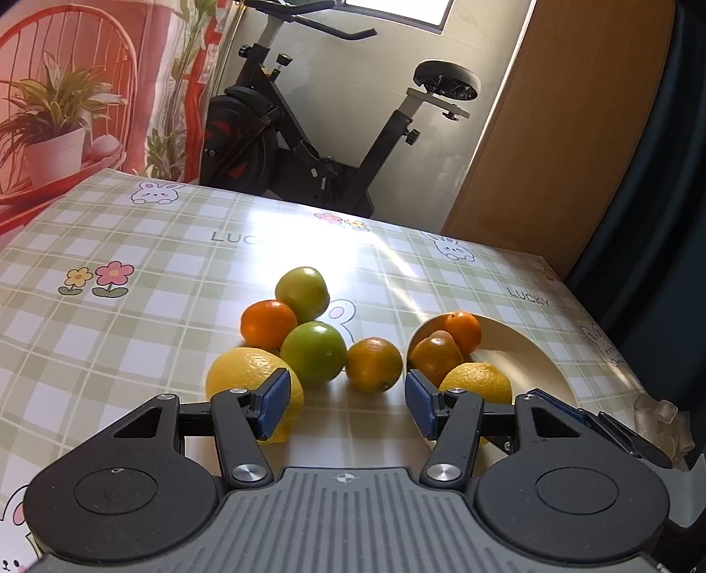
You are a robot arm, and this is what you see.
> Would a person facing the camera need to reach to their right to get the green checked cloth seen at <132, 334>?
yes
> Sorting detections by x descending, would the plate seen at <529, 366> come after or before an object sitting exactly at the image centre?
before
